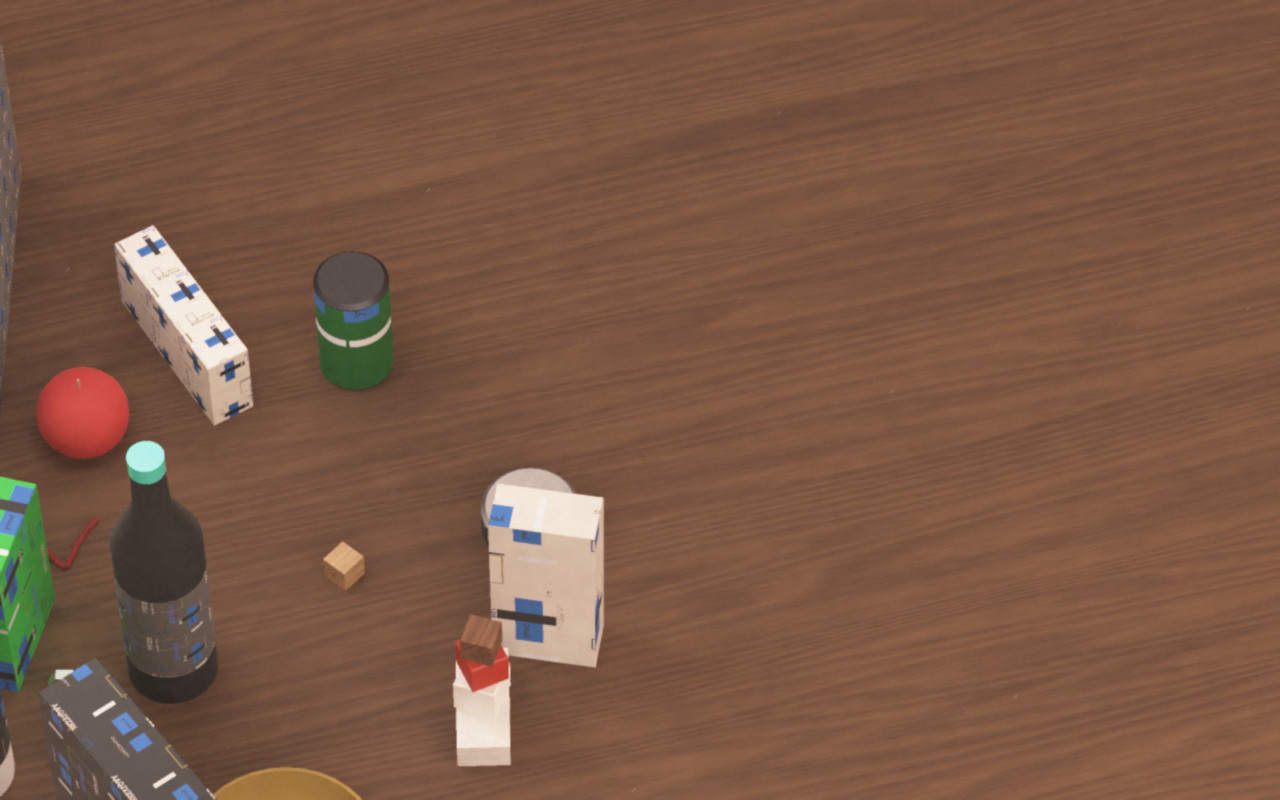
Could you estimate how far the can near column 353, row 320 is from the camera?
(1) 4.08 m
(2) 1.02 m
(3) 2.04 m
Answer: (1)
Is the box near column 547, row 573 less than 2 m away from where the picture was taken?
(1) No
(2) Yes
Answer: (1)
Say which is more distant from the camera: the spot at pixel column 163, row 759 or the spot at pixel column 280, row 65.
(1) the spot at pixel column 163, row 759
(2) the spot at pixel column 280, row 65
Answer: (2)
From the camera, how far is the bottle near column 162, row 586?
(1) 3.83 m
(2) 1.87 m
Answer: (1)
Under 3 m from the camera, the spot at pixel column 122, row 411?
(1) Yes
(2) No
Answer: (2)
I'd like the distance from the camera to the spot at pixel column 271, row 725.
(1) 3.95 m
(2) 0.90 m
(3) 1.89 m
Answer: (1)
